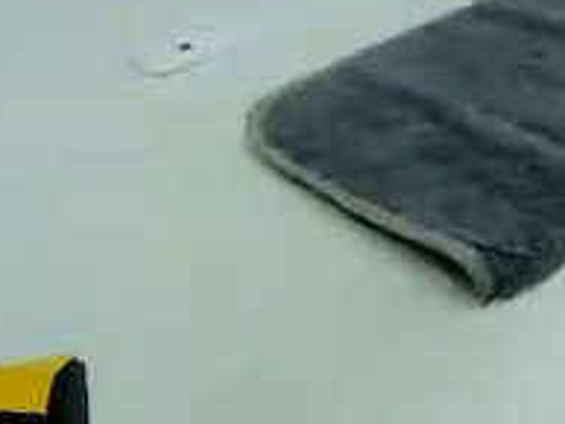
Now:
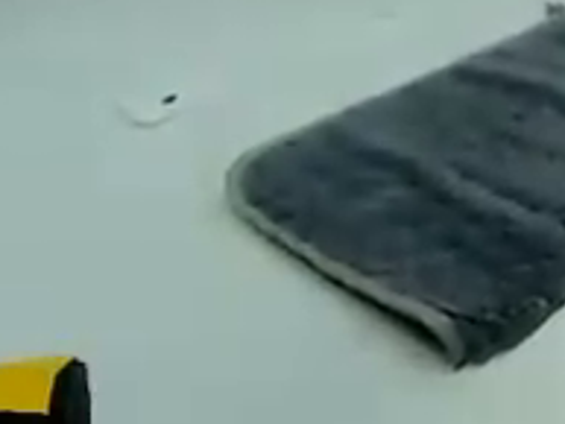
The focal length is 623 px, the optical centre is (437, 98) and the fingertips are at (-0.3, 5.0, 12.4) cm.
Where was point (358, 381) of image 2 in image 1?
[378, 320]
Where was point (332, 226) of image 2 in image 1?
[355, 164]
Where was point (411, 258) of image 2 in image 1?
[435, 193]
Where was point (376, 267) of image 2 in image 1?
[400, 203]
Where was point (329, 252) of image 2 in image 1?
[352, 190]
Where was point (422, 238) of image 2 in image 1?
[447, 173]
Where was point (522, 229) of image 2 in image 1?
[547, 162]
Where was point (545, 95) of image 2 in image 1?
out of view
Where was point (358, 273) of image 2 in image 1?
[383, 209]
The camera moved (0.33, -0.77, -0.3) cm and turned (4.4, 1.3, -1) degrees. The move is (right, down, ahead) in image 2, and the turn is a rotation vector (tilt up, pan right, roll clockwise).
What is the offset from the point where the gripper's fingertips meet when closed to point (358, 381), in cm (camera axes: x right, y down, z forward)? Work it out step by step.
In image 1: (378, 320)
Lens distortion: too large to triangulate
Depth ≈ 18.8 cm
Right of the camera ≈ -2.6 cm
Down from the camera ≈ 9.3 cm
From the fingertips = (right, down, depth) − fingertips = (-2.6, 9.3, 18.8) − (-0.3, 5.0, 12.4) = (-2.3, 4.3, 6.4) cm
Between the fingers? no
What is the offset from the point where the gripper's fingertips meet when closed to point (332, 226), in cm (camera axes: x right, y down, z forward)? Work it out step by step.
In image 1: (355, 164)
Lens distortion: too large to triangulate
Depth ≈ 25.8 cm
Right of the camera ≈ -4.5 cm
Down from the camera ≈ 5.4 cm
From the fingertips = (right, down, depth) − fingertips = (-4.5, 5.4, 25.8) − (-0.3, 5.0, 12.4) = (-4.2, 0.4, 13.4) cm
Between the fingers? no
